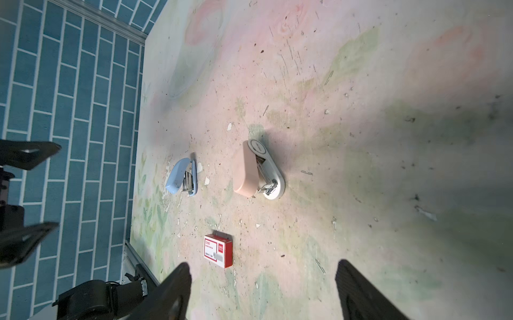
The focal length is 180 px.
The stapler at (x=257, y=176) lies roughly 8.7 centimetres from the fingertips.
